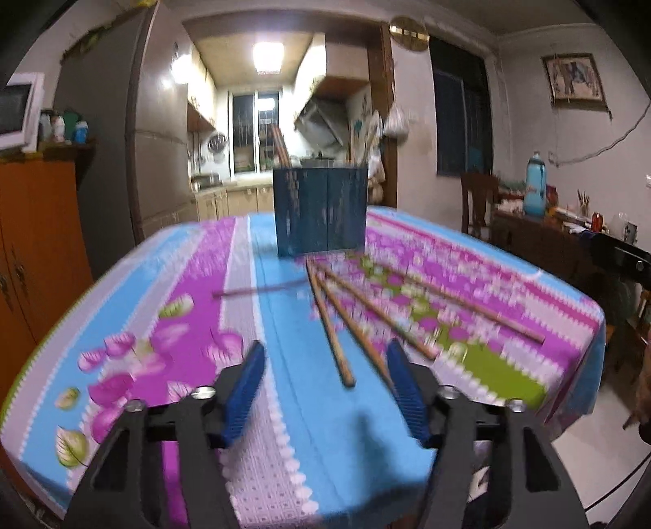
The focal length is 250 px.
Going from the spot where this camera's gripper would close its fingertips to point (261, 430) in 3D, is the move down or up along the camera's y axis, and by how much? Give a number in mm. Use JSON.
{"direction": "down", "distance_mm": 53}

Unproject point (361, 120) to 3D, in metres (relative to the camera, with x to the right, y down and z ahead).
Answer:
(0.322, -1.360, 1.864)

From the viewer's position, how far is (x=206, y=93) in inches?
81.19

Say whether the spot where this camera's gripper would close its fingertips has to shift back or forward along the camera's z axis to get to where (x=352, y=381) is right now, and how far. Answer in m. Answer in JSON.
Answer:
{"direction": "forward", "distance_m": 0.025}

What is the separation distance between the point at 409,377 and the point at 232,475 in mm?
101

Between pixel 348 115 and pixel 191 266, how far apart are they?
7.830ft

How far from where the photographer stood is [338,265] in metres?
0.350

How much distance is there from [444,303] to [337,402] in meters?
0.169

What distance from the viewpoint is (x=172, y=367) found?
0.162 meters

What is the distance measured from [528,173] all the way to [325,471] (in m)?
1.527

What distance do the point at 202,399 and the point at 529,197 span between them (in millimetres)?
1507

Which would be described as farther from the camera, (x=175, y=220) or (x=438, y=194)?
(x=438, y=194)

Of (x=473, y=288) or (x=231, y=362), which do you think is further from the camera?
(x=473, y=288)

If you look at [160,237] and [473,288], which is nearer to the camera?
[473,288]

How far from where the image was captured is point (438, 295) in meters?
0.265

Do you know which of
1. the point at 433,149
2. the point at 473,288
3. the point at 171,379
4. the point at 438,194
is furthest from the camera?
the point at 438,194

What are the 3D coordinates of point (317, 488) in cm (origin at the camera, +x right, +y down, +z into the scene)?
(-0.3, 10.2, 8.9)

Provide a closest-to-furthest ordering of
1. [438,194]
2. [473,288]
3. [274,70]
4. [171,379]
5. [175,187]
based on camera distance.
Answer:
[171,379] → [473,288] → [175,187] → [438,194] → [274,70]

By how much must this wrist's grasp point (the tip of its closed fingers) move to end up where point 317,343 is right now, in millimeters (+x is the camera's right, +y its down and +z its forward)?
(-5, 18, 67)

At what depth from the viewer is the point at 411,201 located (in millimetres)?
1647

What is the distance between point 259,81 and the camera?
265.0 centimetres

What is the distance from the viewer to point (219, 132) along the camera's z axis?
288.4cm

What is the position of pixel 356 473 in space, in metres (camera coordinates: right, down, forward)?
(0.016, 0.098, 0.097)

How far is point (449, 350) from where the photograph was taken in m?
0.180

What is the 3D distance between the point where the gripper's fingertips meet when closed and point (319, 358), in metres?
0.056

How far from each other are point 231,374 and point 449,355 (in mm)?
163

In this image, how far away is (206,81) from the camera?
2.005 meters
